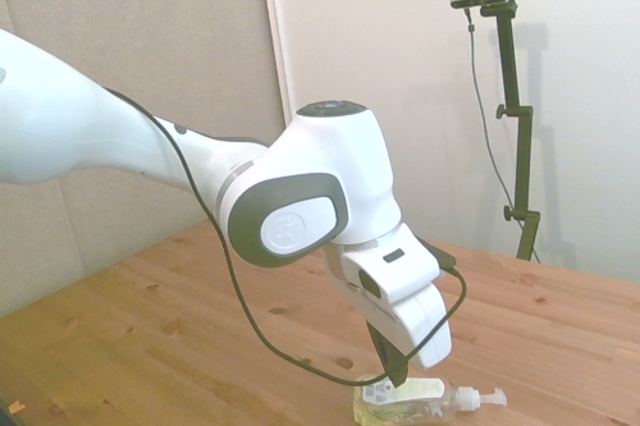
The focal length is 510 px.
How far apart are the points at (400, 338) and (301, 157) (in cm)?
20.7
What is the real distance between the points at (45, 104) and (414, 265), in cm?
33.3
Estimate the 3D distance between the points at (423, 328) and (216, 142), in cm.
27.4
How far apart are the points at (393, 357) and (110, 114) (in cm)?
38.9
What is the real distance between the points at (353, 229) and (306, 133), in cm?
10.4
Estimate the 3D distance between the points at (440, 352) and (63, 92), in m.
0.390
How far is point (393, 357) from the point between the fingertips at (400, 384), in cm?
6.0
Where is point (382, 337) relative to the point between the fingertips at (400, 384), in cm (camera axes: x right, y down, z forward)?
-2.5, -6.9, -3.5
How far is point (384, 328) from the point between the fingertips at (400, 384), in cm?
12.0
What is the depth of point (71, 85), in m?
0.373
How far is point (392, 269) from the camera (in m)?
0.470
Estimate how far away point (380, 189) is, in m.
0.477
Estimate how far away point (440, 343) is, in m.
0.471
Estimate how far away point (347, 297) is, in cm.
59.5
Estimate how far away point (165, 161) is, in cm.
50.5
